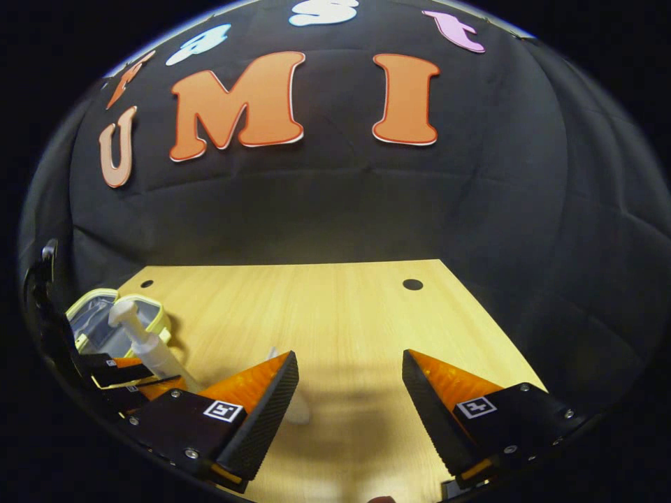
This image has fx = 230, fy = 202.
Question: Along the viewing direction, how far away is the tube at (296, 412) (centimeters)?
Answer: It's roughly 23.1 cm from the lens.

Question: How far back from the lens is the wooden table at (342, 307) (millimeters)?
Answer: 467 mm or so.

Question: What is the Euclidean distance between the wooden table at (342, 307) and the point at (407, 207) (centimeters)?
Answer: Close to 34.0 cm.

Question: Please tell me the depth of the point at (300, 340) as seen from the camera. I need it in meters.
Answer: Somewhere near 0.376 m.

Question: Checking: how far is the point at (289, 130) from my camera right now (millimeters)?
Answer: Around 443 mm.

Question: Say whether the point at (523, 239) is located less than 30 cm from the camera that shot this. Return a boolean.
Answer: false

